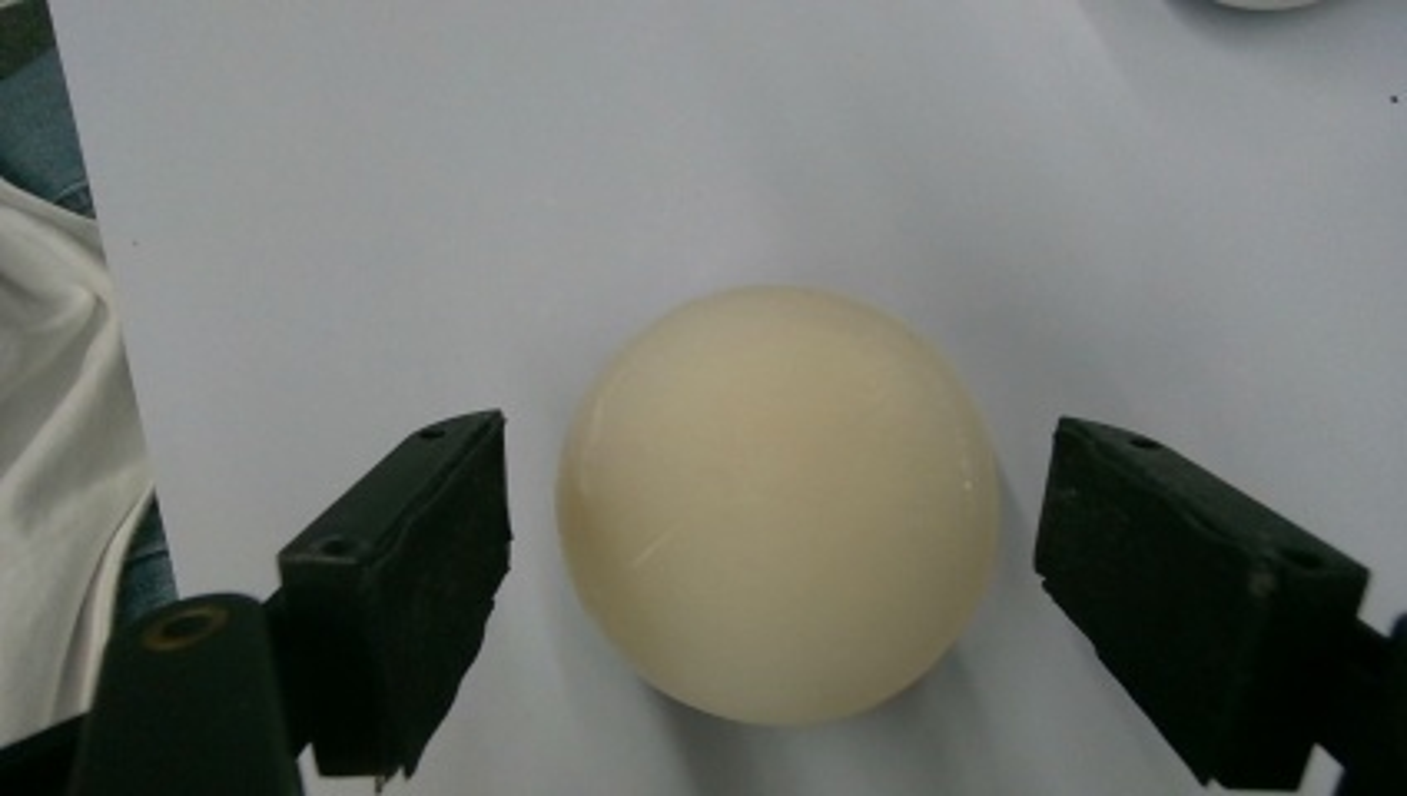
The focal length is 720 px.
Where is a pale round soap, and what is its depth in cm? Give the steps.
Position in the image: (778, 482)
Edges: (778, 290), (778, 724)
Span in the image = 724 − 290 = 434 px
Actual span ≈ 6.4 cm
Distance from the camera = focal length × actual span / span in the image = 720 × 6.4 / 434 = 10.6 cm
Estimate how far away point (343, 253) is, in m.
0.150
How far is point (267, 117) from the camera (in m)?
0.158
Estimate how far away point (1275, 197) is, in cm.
14.2
